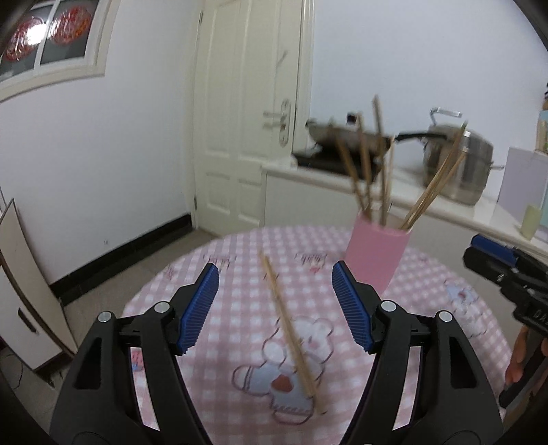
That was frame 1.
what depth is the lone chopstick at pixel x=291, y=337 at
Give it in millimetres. About 207mm.
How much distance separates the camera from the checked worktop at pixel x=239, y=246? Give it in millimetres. About 367mm.
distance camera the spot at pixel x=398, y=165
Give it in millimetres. About 865mm.
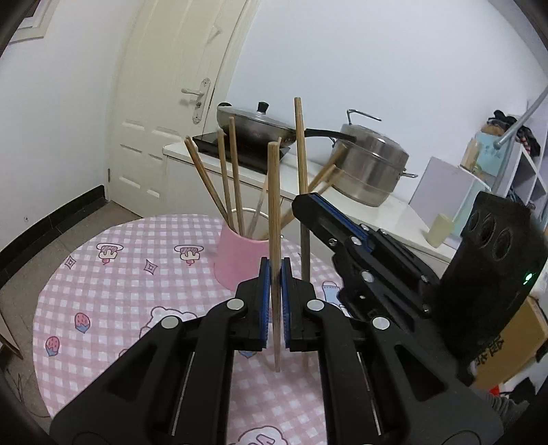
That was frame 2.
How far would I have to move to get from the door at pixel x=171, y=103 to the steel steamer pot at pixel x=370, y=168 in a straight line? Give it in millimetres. About 1059mm.
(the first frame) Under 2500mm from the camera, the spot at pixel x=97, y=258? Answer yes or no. Yes.
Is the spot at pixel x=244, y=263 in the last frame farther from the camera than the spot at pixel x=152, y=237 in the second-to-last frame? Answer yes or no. No.
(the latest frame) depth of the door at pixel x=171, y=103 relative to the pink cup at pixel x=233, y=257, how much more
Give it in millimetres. About 691mm.
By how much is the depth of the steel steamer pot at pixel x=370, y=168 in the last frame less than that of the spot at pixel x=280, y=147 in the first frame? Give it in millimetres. 511mm.
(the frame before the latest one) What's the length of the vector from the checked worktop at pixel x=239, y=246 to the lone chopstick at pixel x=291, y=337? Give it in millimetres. About 197mm.
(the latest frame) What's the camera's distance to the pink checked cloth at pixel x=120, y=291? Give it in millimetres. About 226mm.
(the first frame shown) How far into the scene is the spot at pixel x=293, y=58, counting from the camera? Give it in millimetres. About 904mm.
